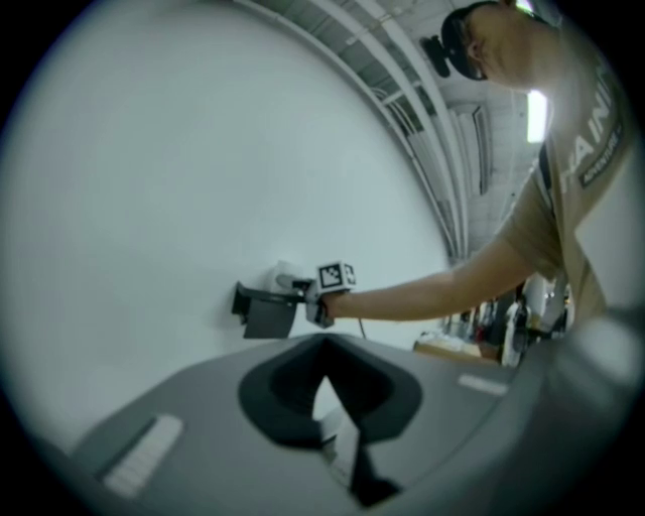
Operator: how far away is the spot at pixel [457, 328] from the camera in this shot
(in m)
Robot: 3.375 m
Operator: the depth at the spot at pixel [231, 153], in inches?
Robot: 13.9 in
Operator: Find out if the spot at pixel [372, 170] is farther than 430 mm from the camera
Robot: Yes
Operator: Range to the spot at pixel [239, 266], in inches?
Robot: 15.4 in
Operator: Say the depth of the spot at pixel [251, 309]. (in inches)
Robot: 12.7 in
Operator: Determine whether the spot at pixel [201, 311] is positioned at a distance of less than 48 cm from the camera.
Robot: Yes
